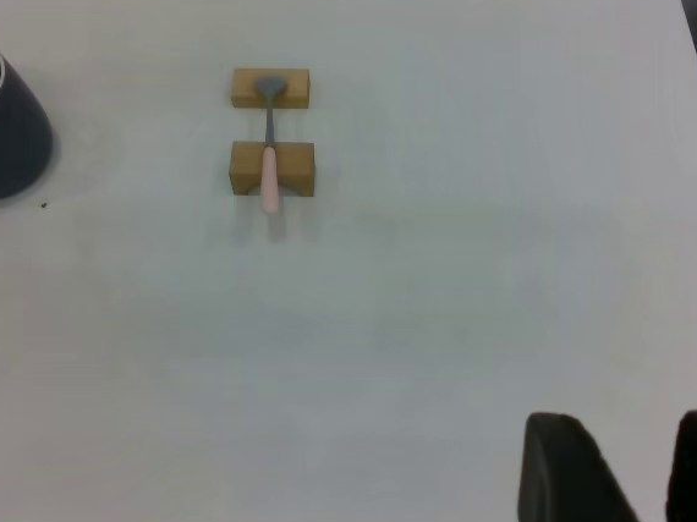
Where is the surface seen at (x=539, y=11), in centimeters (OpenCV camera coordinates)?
(16.3, -21.3, 64.3)

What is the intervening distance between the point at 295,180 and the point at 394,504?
23.3 centimetres

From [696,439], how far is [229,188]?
462 mm

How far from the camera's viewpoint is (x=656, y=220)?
0.549 m

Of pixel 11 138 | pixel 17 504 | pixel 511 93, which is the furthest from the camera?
pixel 511 93

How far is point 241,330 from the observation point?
498 millimetres

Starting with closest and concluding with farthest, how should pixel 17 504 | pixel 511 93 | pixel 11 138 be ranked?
pixel 17 504 < pixel 11 138 < pixel 511 93

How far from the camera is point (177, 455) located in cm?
45.7

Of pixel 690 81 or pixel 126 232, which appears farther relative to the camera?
pixel 690 81

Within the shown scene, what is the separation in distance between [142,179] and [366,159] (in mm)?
168

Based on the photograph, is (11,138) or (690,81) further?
(690,81)

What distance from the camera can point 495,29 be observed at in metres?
0.632

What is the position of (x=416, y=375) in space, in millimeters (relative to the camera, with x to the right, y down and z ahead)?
(44, 75, 486)

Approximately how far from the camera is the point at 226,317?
0.502 meters

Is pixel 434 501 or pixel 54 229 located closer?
pixel 434 501

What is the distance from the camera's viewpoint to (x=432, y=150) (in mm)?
572

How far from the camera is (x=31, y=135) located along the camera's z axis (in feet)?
1.744

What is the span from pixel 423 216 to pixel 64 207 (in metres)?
0.262

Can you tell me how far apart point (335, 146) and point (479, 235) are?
0.426 ft

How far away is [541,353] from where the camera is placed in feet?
1.628

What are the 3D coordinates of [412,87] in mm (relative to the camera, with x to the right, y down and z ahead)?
(51, -140, 601)

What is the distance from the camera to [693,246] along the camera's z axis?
540 millimetres

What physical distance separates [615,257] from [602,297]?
1.38 inches
